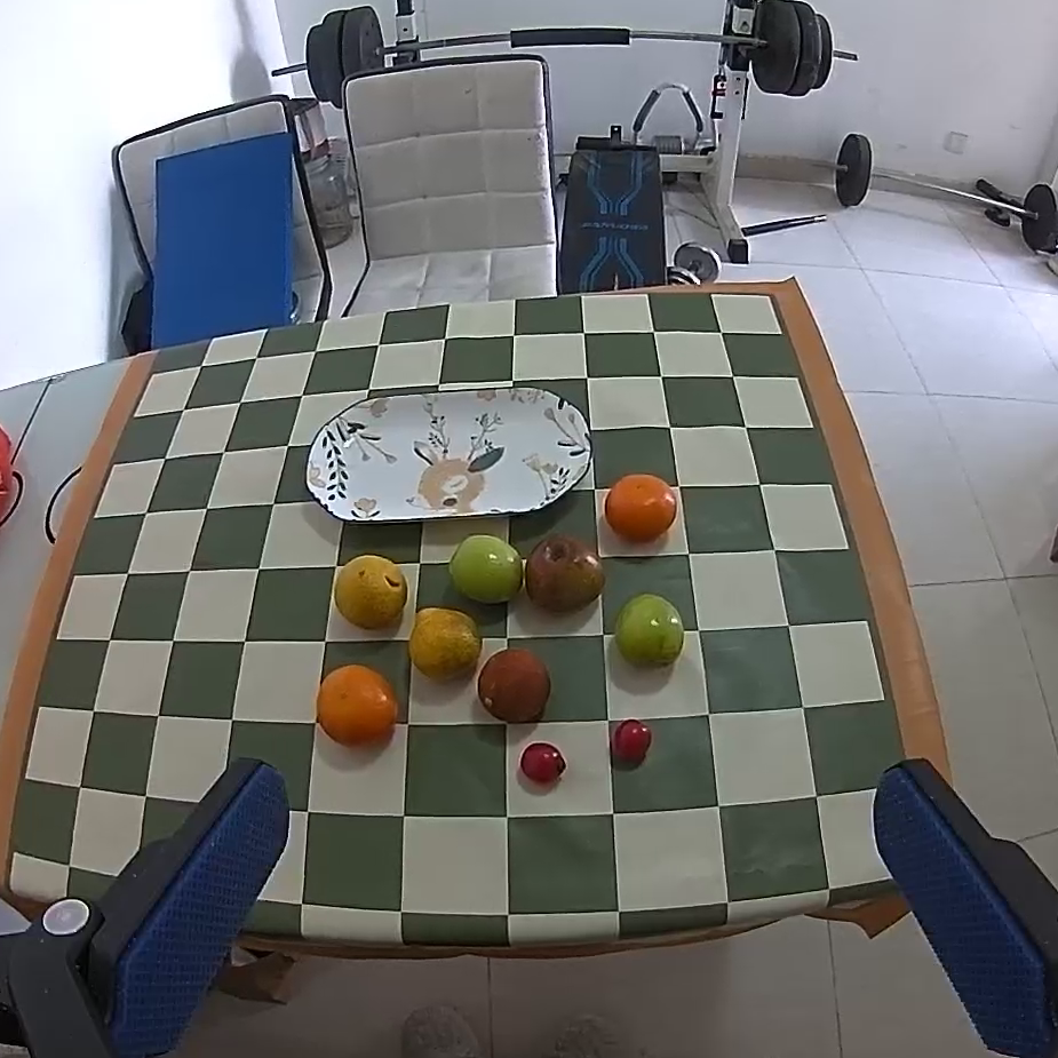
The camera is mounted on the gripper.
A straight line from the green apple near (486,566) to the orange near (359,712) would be 152 mm long.
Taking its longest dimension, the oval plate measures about 274 mm.
